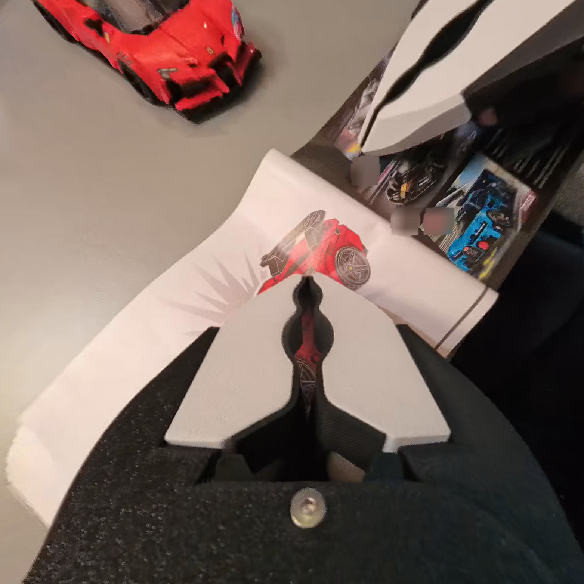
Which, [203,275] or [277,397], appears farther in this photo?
[203,275]

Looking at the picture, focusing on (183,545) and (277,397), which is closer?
(183,545)

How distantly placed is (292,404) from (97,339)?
0.119m

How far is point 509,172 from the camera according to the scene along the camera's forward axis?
0.151m

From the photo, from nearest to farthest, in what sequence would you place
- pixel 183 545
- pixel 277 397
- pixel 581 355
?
1. pixel 183 545
2. pixel 277 397
3. pixel 581 355

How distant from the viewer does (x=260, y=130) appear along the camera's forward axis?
0.594 feet

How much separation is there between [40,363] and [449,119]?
0.220 metres

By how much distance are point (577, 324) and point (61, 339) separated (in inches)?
12.98

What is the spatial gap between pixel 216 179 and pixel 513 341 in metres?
0.250

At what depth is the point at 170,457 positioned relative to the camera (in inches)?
2.45

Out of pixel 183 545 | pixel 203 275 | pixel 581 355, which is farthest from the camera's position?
pixel 581 355

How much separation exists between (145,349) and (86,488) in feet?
0.293

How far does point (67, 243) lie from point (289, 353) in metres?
0.152

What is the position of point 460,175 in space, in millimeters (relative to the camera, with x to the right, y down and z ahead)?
(88, -60, 153)

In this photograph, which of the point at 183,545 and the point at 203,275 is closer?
the point at 183,545

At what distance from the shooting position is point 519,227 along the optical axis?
14.0 centimetres

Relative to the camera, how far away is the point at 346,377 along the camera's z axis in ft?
0.252

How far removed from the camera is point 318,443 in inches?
4.76

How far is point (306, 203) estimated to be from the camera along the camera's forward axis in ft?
0.492

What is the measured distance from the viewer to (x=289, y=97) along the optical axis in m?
0.186

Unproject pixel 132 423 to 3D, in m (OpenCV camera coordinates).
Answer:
(-0.036, 0.030, 0.069)

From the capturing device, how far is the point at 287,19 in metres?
0.206

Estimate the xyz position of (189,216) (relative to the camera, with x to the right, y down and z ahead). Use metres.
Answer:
(-0.055, -0.041, 0.168)
